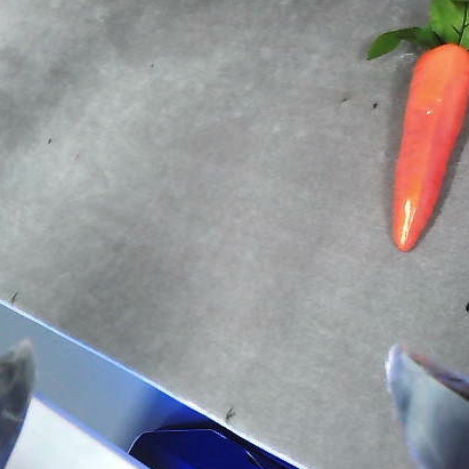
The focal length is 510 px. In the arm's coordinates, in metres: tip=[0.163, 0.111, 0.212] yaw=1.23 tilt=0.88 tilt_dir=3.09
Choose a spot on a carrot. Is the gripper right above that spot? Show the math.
Carrot: at (430, 136)
Going straight down, the gripper lands at: (321, 449)
Error right in the image ≈ 0.090 m
Error up in the image ≈ 0.184 m
Image right, in the arm's axes = (cos(yaw), sin(yaw)) = (cos(1.23), sin(1.23)) = (0.334, 0.942)
Image up, in the arm's axes = (-sin(yaw), cos(yaw)) = (-0.942, 0.334)
Move = error right × image right + error up × image up = 0.090 × (0.334, 0.942) + 0.184 × (-0.942, 0.334) = (-0.143, 0.146) m
Goal = tip + move = (0.163, 0.111) + (-0.143, 0.146) = (0.020, 0.257) m
Length of the move = √((-0.143)² + 0.146²) = 0.204 m
Lined up (within 0.02 m)? 0.204 ≥ 0.02, so no
